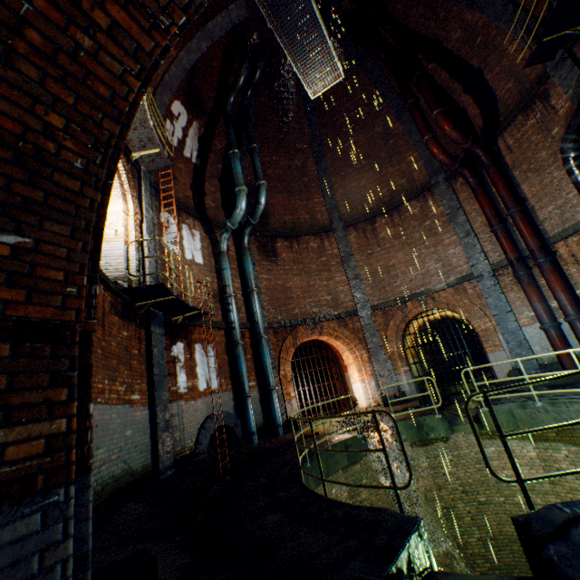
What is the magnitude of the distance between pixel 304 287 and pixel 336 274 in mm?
1971

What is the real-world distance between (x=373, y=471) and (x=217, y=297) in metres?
8.49

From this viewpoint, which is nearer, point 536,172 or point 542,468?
point 542,468

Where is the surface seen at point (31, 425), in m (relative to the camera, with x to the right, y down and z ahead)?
(-1.50, 0.78, 1.68)

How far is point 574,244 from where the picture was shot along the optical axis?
992 cm

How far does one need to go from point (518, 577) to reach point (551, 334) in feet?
33.3

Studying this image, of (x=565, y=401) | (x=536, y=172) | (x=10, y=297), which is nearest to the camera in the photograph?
(x=10, y=297)

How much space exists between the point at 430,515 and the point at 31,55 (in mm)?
12978

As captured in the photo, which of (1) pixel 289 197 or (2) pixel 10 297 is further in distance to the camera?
(1) pixel 289 197

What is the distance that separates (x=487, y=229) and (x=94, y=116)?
14.4 m

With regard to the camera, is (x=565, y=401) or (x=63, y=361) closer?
(x=63, y=361)

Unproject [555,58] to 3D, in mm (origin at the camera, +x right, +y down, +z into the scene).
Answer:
(8491, -7417, 9289)

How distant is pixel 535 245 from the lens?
10477 mm

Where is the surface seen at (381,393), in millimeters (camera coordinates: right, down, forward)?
(4292, 4842, 13531)

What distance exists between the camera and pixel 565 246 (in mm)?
10156

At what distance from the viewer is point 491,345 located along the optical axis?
39.6 ft

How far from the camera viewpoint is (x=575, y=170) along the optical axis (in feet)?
29.8

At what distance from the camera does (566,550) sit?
2.51 metres

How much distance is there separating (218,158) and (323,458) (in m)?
13.8

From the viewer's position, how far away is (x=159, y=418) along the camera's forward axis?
735cm

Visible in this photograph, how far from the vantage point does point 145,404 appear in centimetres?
721

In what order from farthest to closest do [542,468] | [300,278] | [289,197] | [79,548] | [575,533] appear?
[289,197], [300,278], [542,468], [575,533], [79,548]

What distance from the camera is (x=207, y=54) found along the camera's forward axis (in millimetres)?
12500
